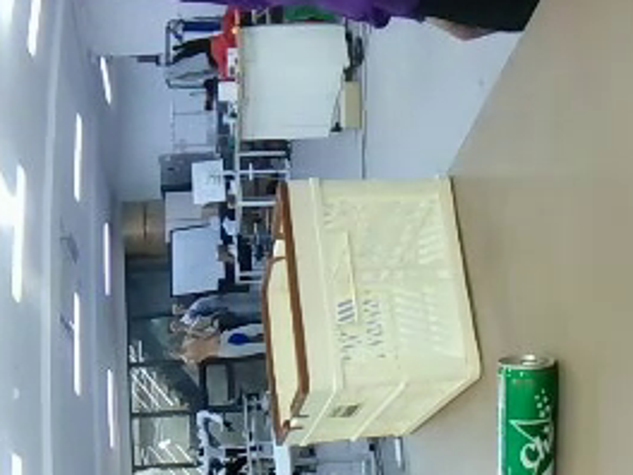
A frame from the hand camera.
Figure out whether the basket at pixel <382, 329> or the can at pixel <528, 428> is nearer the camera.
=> can
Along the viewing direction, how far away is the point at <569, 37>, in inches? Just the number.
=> 27.2
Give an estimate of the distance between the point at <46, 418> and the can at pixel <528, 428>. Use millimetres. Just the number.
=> 4636
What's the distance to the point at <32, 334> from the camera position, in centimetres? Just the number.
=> 501.4
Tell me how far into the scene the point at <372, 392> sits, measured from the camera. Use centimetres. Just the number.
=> 95.5
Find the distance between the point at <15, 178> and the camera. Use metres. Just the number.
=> 5.151
